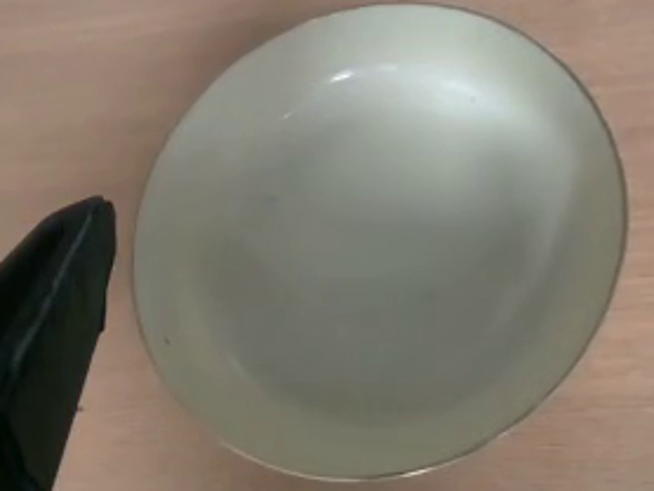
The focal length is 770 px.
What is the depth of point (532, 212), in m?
0.219
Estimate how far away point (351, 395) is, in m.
0.210
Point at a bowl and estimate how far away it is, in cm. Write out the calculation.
Position in the image: (384, 219)
Endpoints: (199, 419), (558, 61)
Span in the image = √((558 − 199)² + (419 − 61)²) = 507 px
Actual span ≈ 14.1 cm
Depth = focal length × actual span ÷ span in the image = 770 × 14.1 ÷ 507 = 21.4 cm
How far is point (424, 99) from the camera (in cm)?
23.6
